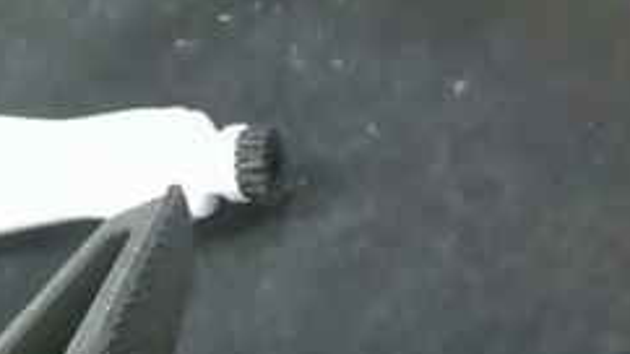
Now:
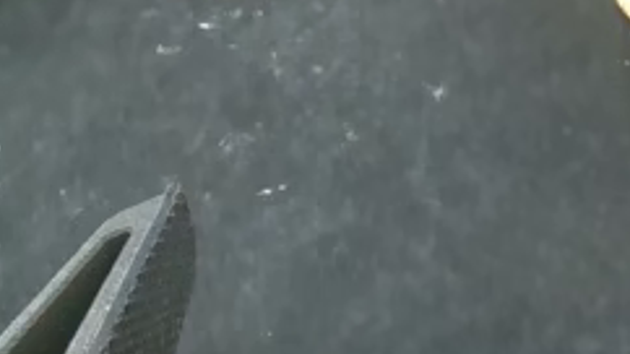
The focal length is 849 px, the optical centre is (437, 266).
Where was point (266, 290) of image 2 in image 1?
[286, 285]
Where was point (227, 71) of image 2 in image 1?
[247, 64]
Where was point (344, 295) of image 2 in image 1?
[365, 291]
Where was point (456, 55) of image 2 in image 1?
[478, 48]
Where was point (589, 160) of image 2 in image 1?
[613, 154]
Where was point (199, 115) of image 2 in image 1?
[218, 109]
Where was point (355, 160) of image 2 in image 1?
[375, 154]
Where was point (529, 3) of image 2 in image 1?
out of view
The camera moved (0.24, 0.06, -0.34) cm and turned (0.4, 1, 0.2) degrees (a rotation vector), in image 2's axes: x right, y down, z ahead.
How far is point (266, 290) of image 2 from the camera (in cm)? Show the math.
Match in image 1: (286, 285)
Lens distortion: small
With the camera's turn undone = (286, 285) rotated by (-0.4, -1, -0.2) degrees = (271, 292)
Disparity in x = 271 - 266 = 5 px, too small to triangulate
Depth ≈ 29.4 cm
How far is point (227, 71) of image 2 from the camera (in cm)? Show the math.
Match in image 1: (247, 64)
Lens distortion: small
With the camera's turn undone = (247, 64) rotated by (-0.4, -1, -0.2) degrees = (231, 70)
Disparity in x = 231 - 227 = 4 px, too small to triangulate
Depth ≈ 35.2 cm
